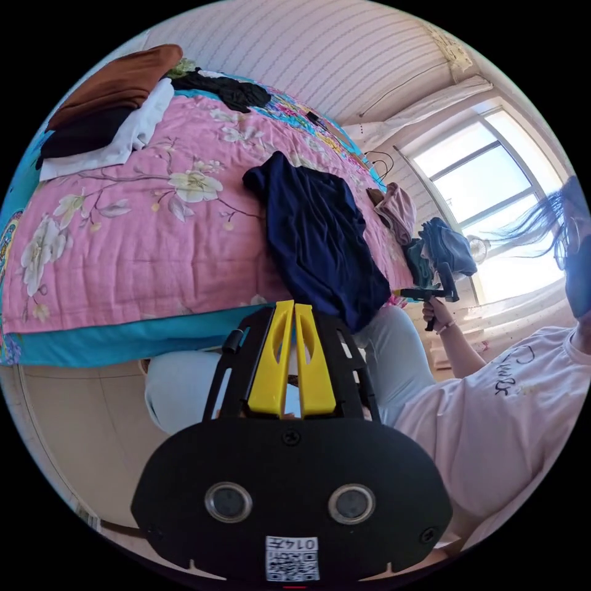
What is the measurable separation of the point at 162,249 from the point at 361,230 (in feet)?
1.72

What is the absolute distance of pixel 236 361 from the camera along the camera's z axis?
0.250 ft

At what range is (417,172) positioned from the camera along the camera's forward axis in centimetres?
126.8

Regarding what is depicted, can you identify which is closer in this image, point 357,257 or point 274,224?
point 274,224

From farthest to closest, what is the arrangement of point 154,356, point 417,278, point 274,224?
point 417,278 → point 274,224 → point 154,356

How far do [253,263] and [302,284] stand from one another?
0.307 feet

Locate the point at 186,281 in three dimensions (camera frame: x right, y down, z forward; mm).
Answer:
(-148, -28, 205)

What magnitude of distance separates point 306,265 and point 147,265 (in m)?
0.26

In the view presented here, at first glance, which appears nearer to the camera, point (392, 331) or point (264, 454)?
point (264, 454)

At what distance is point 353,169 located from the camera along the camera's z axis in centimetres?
79.0

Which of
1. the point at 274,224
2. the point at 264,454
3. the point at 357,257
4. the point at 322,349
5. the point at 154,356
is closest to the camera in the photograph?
the point at 264,454

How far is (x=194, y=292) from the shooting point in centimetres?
21.1

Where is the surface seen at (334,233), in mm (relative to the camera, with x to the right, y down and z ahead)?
(93, -170, 404)

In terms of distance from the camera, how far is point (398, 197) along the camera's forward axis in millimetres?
713

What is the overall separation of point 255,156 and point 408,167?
195.6 cm

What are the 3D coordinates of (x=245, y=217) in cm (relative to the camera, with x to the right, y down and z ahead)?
(-9.1, -14.8, 27.8)

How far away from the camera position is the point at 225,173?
0.28m

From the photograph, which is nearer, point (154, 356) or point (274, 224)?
point (154, 356)

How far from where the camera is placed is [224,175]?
272 millimetres

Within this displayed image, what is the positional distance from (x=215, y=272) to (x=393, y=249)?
0.74m

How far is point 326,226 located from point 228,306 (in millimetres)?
290

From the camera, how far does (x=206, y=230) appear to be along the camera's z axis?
0.760 feet

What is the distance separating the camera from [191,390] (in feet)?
0.60
